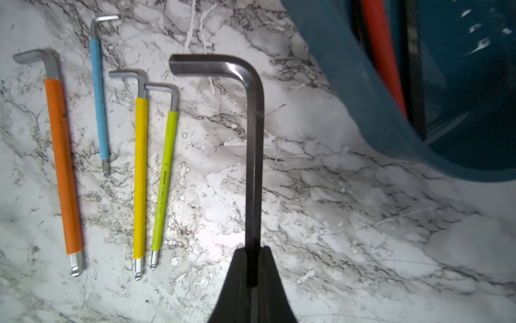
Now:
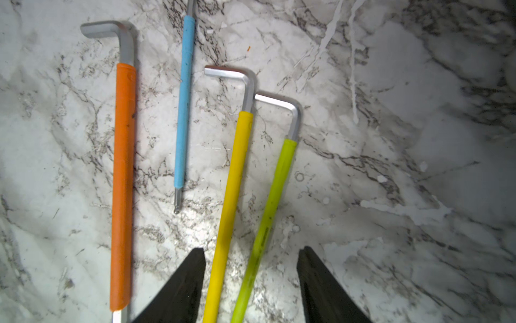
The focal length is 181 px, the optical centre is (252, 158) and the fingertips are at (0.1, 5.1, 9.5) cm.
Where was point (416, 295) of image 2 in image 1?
[264, 193]
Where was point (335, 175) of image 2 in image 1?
[206, 129]
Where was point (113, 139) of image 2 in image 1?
[51, 134]
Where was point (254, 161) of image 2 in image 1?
[154, 131]
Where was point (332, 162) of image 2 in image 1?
[203, 121]
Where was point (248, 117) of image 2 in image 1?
[143, 101]
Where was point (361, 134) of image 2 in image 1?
[217, 100]
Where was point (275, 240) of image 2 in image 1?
[176, 181]
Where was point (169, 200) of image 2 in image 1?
[100, 170]
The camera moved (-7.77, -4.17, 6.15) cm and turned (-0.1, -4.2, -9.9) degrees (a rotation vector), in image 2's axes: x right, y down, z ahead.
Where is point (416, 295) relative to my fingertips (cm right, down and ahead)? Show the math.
In image 1: (264, 193)
Lens distortion: small
With the camera's turn undone = (264, 193) rotated by (0.1, 4.2, 9.9) degrees = (271, 196)
Parallax in x = 271 − 416 = -145 px
Pixels from centre = 271 − 252 = 19 px
Depth = (focal length × move right − pixels from centre × move ahead) ÷ parallax = (181 × (-7.77) − 19 × 6.15) ÷ (-145) = (-1406.37 − 116.85) ÷ (-145) = -1523.22 ÷ (-145) = 10.5 cm
Right of the camera ≈ 9.5 cm
Down from the camera ≈ 7.4 cm
From the fingertips = (right, down, depth) − fingertips = (9.5, 7.4, 10.5) − (0.1, 5.1, 9.5) = (9.4, 2.3, 1.0) cm
Between the fingers? no
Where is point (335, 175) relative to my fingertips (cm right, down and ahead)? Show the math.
In image 1: (206, 129)
Lens distortion: small
With the camera's turn undone = (206, 129) rotated by (0.1, 4.2, 9.9) degrees = (225, 123)
Parallax in x = 225 − 335 = -110 px
Pixels from centre = 225 − 252 = -27 px
Depth = (focal length × move right − pixels from centre × move ahead) ÷ parallax = (181 × (-7.77) − (-27) × 6.15) ÷ (-110) = (-1406.37 − (-166.05)) ÷ (-110) = -1240.32 ÷ (-110) = 11.3 cm
Right of the camera = (x − centre x) × depth ÷ focal length = (335 − 252) × 11.3 ÷ 181 = 5.2 cm
Down from the camera = (y − centre y) × depth ÷ focal length = (175 − 158) × 11.3 ÷ 181 = 1.1 cm
From the fingertips = (right, down, depth) − fingertips = (5.2, 1.1, 11.3) − (0.1, 5.1, 9.5) = (5.1, -4.0, 1.8) cm
Between the fingers? no
